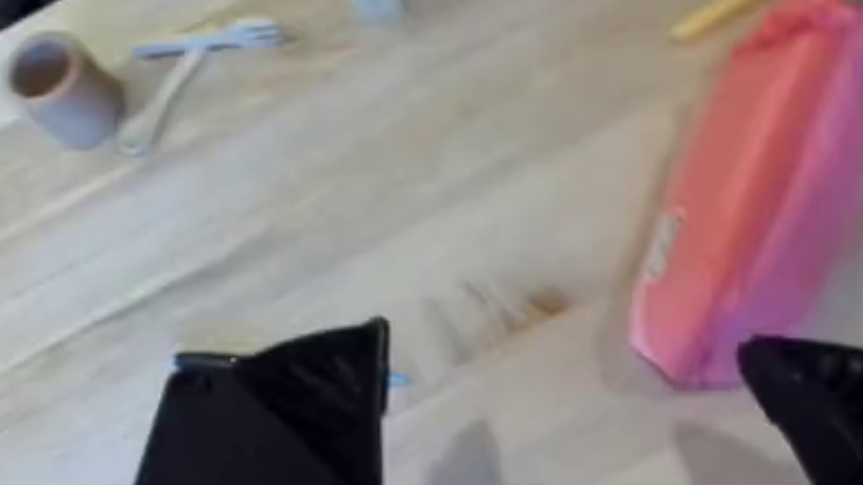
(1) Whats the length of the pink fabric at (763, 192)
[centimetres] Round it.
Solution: 20 centimetres
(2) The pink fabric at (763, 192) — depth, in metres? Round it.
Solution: 0.35 metres
